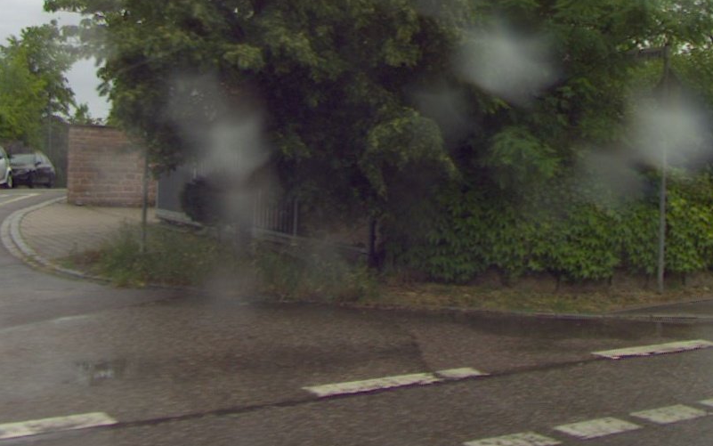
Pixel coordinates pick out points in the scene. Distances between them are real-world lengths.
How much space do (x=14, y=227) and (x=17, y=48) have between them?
2859cm

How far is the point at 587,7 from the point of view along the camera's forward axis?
10.4m

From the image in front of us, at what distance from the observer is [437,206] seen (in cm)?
1083

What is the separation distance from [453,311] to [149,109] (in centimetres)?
426

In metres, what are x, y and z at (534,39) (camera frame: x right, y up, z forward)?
(2.03, 2.05, 10.38)

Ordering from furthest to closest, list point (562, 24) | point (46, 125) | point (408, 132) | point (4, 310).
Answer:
point (46, 125) > point (562, 24) > point (408, 132) > point (4, 310)

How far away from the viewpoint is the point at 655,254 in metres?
11.3

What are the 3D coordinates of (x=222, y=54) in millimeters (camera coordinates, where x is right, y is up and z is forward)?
(-1420, 1706, 9068)

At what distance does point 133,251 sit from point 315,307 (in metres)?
2.63

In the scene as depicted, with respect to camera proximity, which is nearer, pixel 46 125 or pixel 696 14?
pixel 696 14

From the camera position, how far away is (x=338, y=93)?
12082mm

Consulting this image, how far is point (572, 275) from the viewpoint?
11.1m

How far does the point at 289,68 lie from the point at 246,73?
1.61m

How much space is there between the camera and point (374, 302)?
9.92 metres

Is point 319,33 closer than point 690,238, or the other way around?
point 319,33

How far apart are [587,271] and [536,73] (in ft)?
8.86

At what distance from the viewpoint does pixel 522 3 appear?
10518mm

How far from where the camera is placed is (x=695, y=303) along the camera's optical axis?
1180 centimetres

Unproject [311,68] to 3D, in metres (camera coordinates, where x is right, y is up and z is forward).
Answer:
(-0.52, 1.68, 9.84)

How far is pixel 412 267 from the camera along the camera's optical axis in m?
11.0

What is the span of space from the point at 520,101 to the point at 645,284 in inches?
101

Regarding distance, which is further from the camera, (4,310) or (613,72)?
(613,72)

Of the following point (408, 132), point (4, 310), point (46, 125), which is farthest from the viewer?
point (46, 125)
